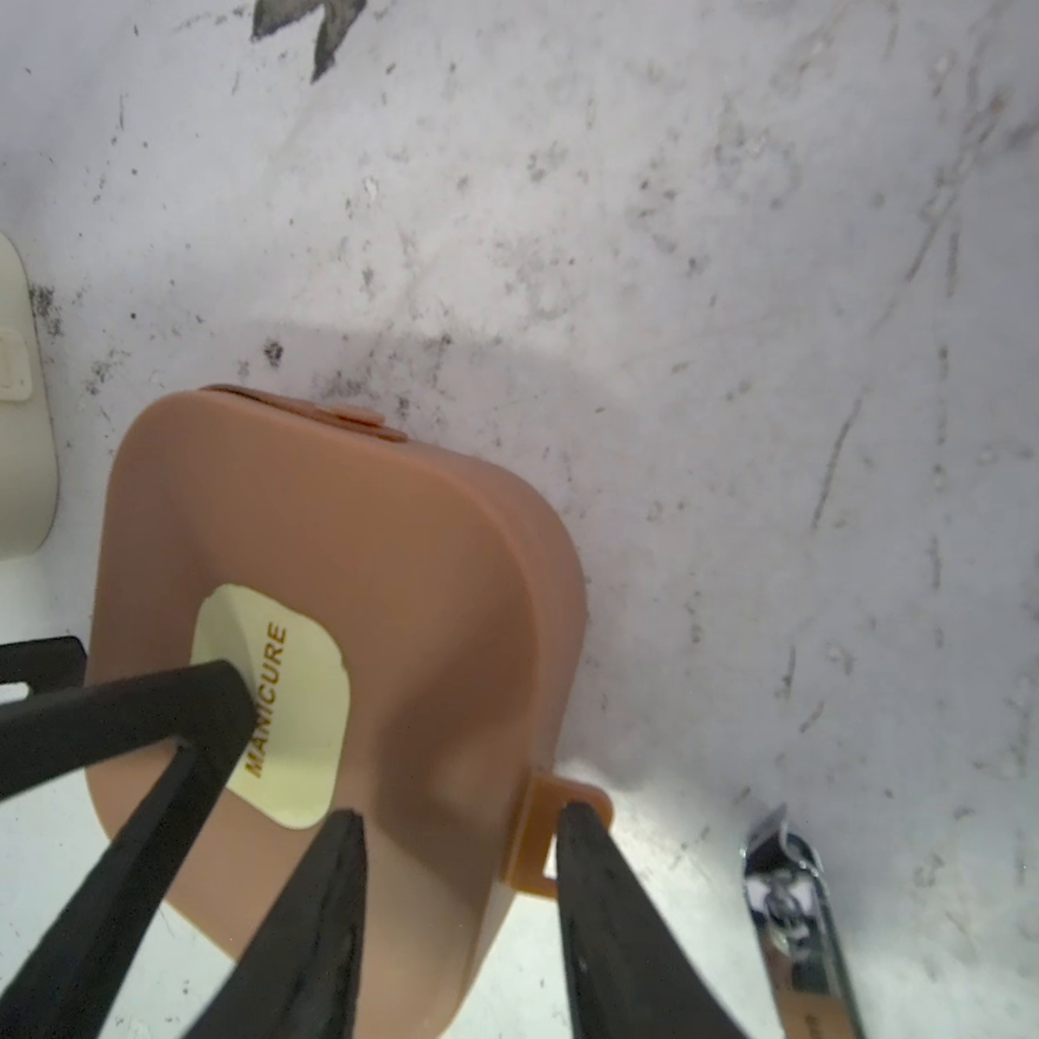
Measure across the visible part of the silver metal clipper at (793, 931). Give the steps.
Real span ≈ 1.2 cm
Opposite edges: (757, 941), (833, 921)
Span in pixels = √((833 − 757)² + (941 − 921)²) = 79 px
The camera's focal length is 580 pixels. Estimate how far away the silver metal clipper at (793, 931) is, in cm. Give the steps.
Distance from the camera = focal length × real span / span in pixels = 580 × 1.2 / 79 = 8.8 cm
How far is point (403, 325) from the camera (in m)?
0.13
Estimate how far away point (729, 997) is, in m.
0.11
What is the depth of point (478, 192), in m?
0.12
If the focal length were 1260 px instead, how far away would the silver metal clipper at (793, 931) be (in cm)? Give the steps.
Distance from the camera = focal length × real span / span in pixels = 1260 × 1.2 / 79 = 19.1 cm
